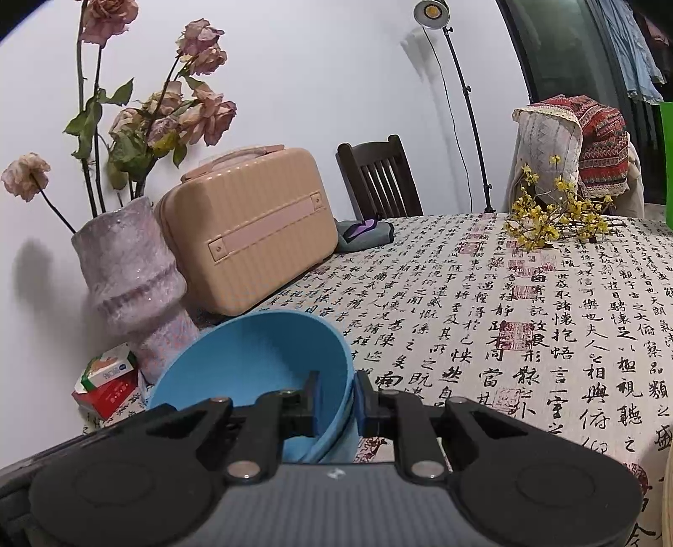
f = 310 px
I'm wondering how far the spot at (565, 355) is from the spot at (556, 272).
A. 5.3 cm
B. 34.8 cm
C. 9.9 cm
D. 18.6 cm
D
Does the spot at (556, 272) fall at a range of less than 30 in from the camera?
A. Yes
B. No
A
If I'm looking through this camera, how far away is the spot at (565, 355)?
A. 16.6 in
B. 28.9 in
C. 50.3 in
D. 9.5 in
D
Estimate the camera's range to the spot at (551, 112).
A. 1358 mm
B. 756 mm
B
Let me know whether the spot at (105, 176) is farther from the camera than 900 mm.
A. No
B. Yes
A
